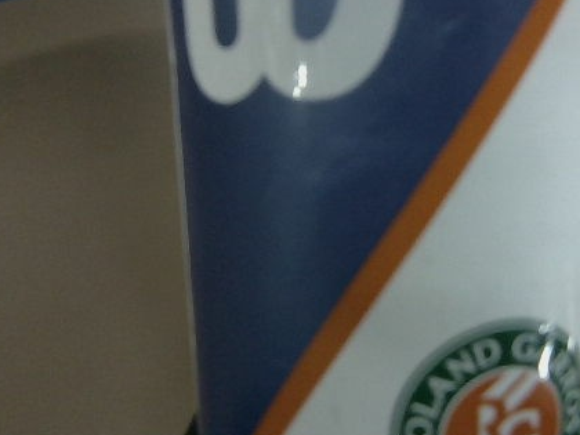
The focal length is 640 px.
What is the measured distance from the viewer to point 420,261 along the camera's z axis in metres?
0.083

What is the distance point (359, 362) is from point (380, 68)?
39mm

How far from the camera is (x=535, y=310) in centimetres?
8.7

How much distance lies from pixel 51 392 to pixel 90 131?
6.9 centimetres

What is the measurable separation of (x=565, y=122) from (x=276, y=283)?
4.6 cm

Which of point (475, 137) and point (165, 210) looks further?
point (165, 210)

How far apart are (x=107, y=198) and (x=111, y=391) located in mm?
52

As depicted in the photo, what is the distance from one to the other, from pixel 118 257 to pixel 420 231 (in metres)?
0.115

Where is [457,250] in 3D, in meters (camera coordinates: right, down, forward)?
(0.022, 0.004, 0.083)

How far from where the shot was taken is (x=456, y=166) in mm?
81

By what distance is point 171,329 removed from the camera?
0.597ft

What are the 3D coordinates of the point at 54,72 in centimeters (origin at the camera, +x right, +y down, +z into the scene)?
(-6.2, -3.8, 17.3)

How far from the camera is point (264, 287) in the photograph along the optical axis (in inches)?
3.44

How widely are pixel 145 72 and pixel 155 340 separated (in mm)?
74

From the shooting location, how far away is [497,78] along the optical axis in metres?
0.080

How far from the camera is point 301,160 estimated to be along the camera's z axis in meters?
0.082

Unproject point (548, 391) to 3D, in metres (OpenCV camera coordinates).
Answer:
(0.037, 0.025, 0.089)

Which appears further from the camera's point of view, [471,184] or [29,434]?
[29,434]

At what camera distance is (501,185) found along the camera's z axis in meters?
0.082

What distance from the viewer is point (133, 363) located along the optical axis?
18.0 centimetres
